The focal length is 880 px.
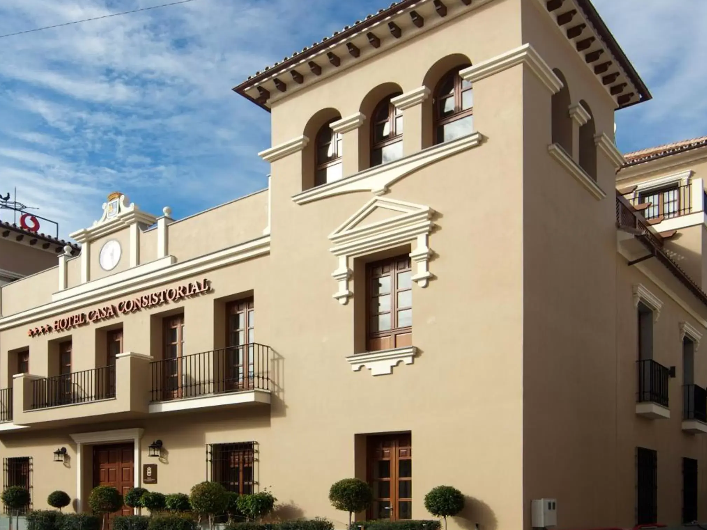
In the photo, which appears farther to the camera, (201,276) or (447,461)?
(201,276)

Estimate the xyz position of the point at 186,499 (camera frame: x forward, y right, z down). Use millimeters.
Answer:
(16269, -3153, 4425)

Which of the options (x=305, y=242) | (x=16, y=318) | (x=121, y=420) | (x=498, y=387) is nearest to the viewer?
(x=498, y=387)

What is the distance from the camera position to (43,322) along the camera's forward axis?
22.6 metres

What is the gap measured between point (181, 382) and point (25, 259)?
9.84m

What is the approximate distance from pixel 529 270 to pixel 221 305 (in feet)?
23.6

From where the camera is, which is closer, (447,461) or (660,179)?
(447,461)

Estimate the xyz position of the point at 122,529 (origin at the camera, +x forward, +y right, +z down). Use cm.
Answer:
(1552, -418, 479)

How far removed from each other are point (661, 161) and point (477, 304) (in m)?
12.7

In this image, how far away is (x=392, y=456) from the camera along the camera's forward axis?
14.8 meters

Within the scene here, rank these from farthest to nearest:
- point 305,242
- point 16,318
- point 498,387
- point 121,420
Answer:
point 16,318 > point 121,420 > point 305,242 > point 498,387

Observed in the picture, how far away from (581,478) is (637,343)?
454cm

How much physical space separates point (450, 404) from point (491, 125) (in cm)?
450

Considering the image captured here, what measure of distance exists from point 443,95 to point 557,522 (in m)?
7.37

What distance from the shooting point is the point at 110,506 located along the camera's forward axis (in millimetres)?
16876

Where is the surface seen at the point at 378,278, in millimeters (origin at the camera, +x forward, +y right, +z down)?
(15692, 446, 242)

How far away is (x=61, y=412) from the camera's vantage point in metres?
19.9

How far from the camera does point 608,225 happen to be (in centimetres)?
1741

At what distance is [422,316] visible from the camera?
14514 millimetres

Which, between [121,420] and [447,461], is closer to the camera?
[447,461]

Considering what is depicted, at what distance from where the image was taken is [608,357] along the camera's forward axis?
16.8m

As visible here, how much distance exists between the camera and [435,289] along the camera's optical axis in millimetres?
14441

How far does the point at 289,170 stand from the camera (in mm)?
17072
